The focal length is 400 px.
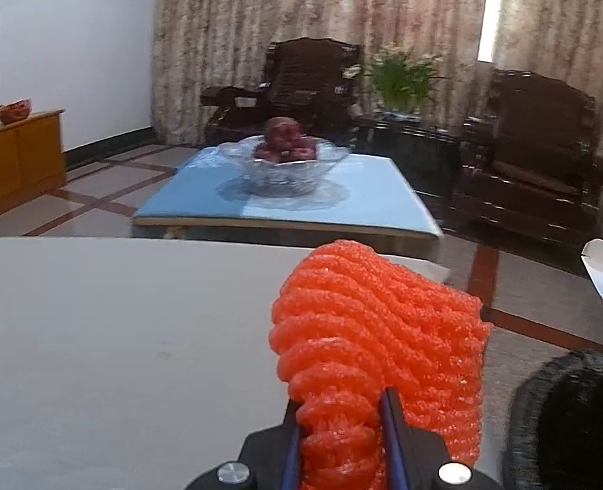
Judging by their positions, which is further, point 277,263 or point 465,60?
point 465,60

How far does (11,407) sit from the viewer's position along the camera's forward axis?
0.277 meters

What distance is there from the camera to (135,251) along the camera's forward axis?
1.817 ft

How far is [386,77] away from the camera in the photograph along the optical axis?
6.683 feet

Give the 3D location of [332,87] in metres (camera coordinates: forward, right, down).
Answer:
(2.593, 0.187, -1.099)

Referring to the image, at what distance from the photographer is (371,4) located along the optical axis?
7.940ft

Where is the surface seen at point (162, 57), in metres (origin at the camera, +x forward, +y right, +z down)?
(3.418, -1.388, -1.873)

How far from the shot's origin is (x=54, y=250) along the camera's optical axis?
0.558 m

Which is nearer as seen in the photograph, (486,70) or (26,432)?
(26,432)

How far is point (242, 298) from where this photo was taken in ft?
1.493

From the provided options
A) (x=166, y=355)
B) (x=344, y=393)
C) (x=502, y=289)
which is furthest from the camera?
(x=502, y=289)

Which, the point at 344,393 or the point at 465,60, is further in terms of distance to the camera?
the point at 465,60

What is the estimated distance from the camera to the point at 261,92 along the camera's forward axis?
2819 mm

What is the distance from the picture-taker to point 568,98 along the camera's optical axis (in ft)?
6.334

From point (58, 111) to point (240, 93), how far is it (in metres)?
1.385

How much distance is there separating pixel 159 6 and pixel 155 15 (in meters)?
0.103

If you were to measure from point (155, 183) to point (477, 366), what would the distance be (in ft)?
8.799

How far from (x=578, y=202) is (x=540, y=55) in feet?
3.761

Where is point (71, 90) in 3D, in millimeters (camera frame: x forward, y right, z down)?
(2772, -1962, -1376)

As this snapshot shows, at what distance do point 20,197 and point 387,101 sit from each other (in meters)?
2.521

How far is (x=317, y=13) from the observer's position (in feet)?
8.629

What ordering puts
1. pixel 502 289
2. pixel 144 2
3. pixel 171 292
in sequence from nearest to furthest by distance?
pixel 171 292
pixel 502 289
pixel 144 2

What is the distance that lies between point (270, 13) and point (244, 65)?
501 mm
